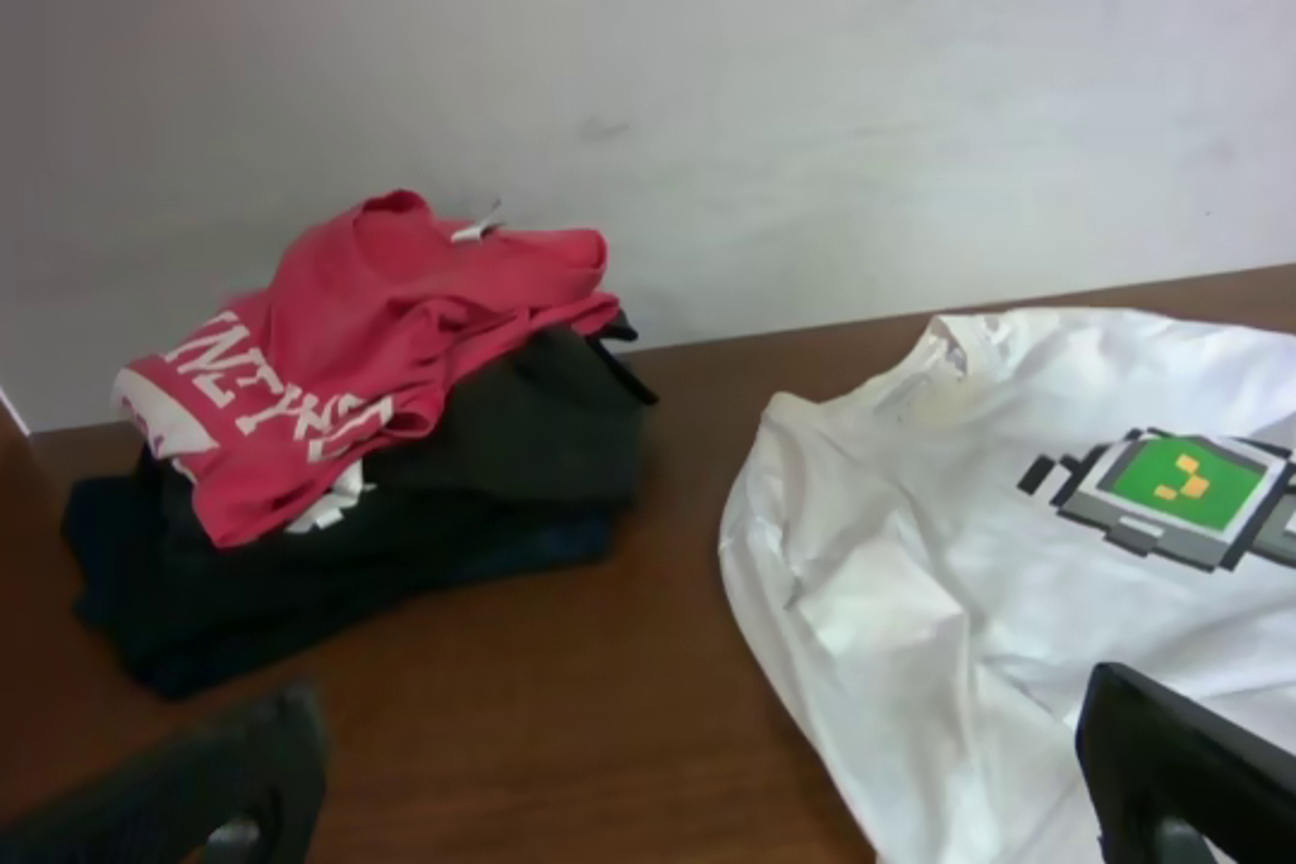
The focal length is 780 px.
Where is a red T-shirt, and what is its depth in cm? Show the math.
Pixel: (349, 339)
Endpoints: (170, 457), (534, 230)
Size in pixels = sqrt((534 - 170)^2 + (457 - 230)^2) = 429 px
True size ≈ 21.2 cm
Distance from the camera = focal length * true size / size in pixels = 780 * 21.2 / 429 = 38.5 cm
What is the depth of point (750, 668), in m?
0.33
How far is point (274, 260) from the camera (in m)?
0.59
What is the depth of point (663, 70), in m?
0.54
